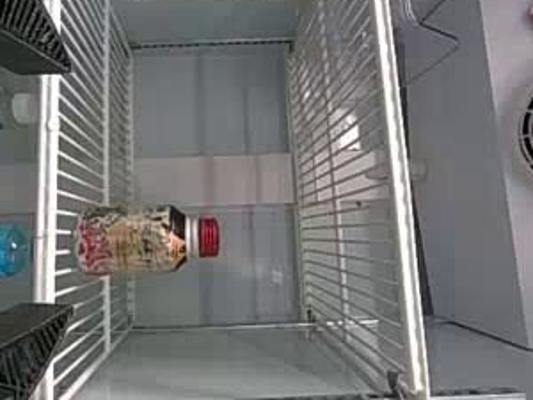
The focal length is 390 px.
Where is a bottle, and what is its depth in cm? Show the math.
Pixel: (132, 240)
Opposite edges: (75, 241), (219, 237)
Span in the image = sqrt((219 - 75)^2 + (241 - 237)^2) = 144 px
Real span ≈ 13.0 cm
Depth = focal length * real span / span in the image = 390 * 13.0 / 144 = 35.2 cm
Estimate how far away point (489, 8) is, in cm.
47.0
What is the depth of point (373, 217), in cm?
64.1
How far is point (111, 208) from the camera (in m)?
0.36
